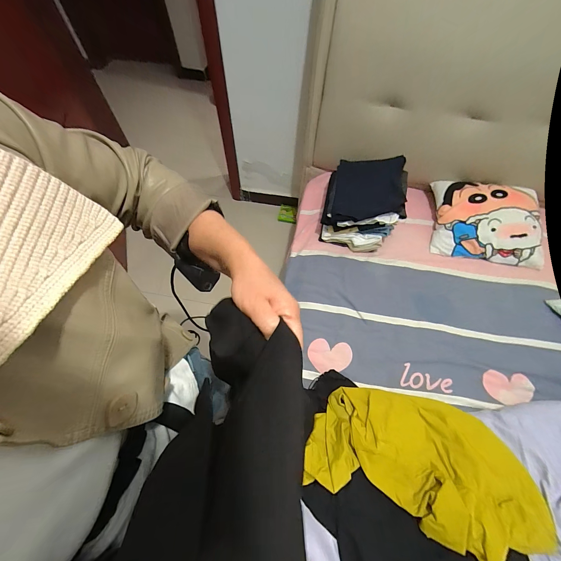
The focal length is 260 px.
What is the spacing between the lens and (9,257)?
14.9cm

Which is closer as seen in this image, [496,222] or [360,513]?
[360,513]

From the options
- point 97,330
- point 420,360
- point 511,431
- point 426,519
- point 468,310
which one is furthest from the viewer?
point 468,310

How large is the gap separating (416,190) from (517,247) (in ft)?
1.54

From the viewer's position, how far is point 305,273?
1.02 m

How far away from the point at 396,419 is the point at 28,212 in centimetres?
80.9

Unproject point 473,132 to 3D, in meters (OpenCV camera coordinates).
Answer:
(0.980, -0.751, 1.325)

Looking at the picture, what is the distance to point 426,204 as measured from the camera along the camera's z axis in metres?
1.21

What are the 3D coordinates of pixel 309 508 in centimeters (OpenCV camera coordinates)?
(6.7, 52.3, 59.8)

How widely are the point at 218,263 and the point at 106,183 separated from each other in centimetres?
13.5

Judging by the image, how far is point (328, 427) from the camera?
27.78 inches

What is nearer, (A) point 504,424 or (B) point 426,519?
(B) point 426,519

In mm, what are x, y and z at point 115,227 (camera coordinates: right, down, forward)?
(-133, -43, 210)

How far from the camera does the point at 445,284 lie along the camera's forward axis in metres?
1.02

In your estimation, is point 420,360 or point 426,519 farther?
point 420,360

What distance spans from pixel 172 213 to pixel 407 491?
2.507 ft

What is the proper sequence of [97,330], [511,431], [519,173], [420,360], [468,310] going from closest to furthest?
[97,330], [511,431], [420,360], [468,310], [519,173]

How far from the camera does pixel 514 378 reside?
0.83 metres

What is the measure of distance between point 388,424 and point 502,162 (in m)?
1.51

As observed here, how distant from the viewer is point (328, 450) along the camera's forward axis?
0.67m

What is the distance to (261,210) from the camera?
5.955 ft

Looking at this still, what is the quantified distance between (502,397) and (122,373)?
1044 mm

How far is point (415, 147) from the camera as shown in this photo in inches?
57.55
